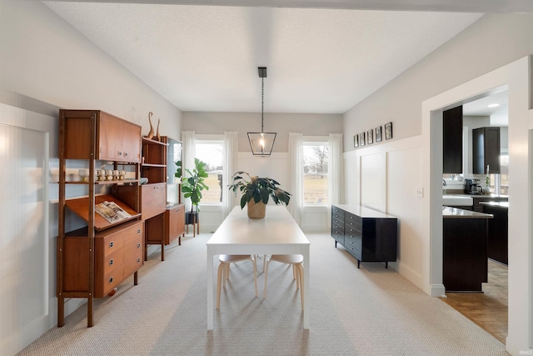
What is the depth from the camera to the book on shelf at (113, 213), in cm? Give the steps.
Edges: (95, 205), (131, 216)
Real size across the line of sight ≈ 40.3 cm
Apparent size = √((131 - 95)² + (216 - 205)²) = 38 px
Focal length ≈ 240 px
Depth = focal length · real size / apparent size = 240 · 40.3 / 38 = 254.5 cm
